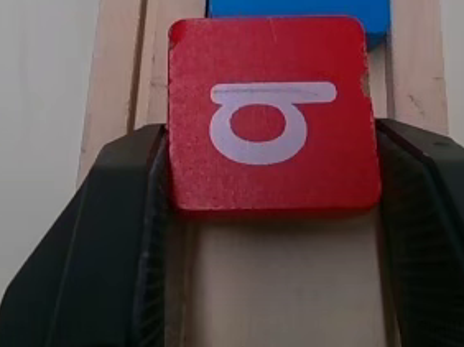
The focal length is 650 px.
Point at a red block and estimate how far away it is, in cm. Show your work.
Pixel: (272, 140)
Edges: (168, 118), (372, 116)
Span in the image = sqrt((372 - 168)^2 + (118 - 116)^2) = 204 px
Actual span ≈ 2.9 cm
Depth = focal length * actual span / span in the image = 650 * 2.9 / 204 = 9.2 cm
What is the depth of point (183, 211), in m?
0.087
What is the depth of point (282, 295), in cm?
9.4
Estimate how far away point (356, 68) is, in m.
0.097
